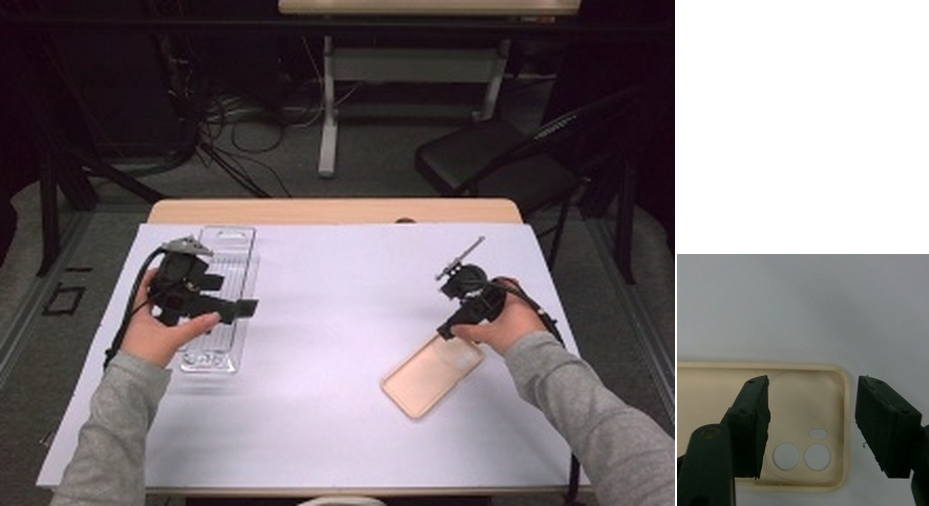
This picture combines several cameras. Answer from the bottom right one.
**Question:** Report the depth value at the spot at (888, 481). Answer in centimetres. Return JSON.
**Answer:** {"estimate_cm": 16}

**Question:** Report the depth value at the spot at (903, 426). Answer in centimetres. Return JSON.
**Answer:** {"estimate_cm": 7}

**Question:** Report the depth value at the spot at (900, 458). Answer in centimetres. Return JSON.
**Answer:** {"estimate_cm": 8}

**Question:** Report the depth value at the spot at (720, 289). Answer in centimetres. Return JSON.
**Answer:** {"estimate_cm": 15}

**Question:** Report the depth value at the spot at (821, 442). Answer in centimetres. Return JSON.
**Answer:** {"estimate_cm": 16}

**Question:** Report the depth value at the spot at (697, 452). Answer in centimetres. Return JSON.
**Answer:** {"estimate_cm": 6}

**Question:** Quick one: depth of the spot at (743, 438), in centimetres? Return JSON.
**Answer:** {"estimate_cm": 7}

